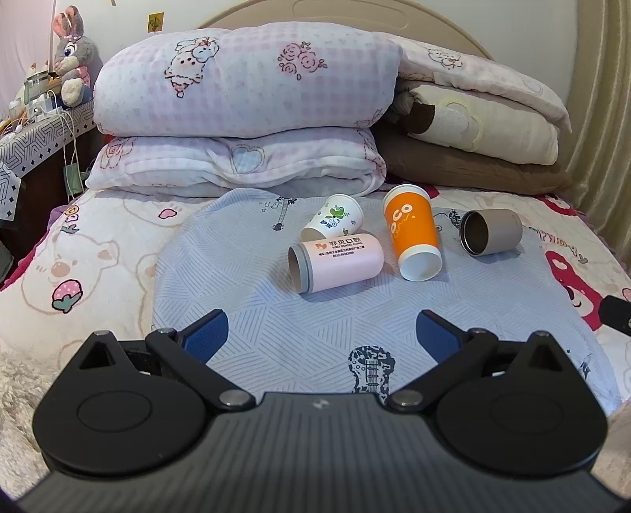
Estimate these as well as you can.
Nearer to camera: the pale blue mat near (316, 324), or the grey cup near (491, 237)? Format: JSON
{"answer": "pale blue mat"}
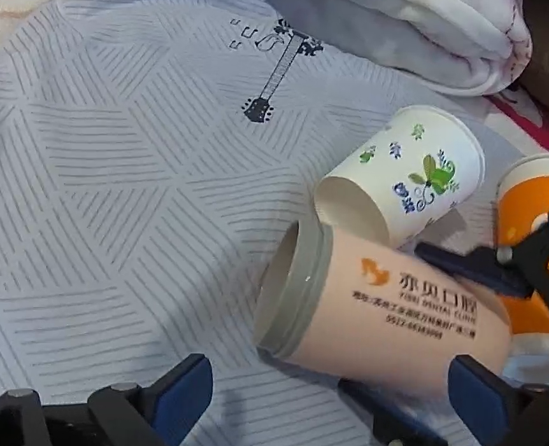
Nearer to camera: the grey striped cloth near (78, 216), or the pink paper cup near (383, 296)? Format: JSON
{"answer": "pink paper cup"}
